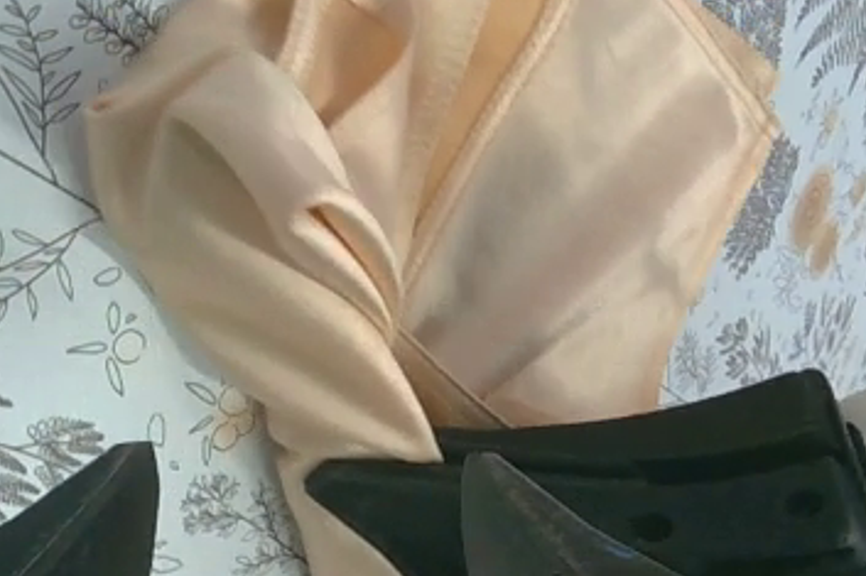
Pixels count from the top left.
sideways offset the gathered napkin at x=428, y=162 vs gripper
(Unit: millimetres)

Looks like 27 millimetres right.

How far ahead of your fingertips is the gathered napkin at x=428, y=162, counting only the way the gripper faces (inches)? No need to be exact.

Approx. 4 inches.

